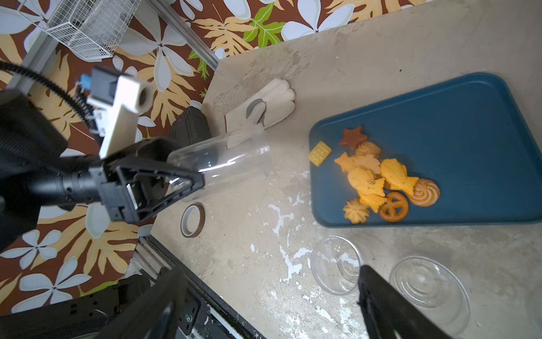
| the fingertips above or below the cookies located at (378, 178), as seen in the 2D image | below |
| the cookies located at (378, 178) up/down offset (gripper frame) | down 7.0 cm |
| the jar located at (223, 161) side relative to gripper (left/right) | left |
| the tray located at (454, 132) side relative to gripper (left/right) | right |
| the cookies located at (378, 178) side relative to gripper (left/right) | right |
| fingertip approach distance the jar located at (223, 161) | 13.4 cm |
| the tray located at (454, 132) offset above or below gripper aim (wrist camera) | up 0.1 cm |
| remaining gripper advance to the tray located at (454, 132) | 23.5 cm |
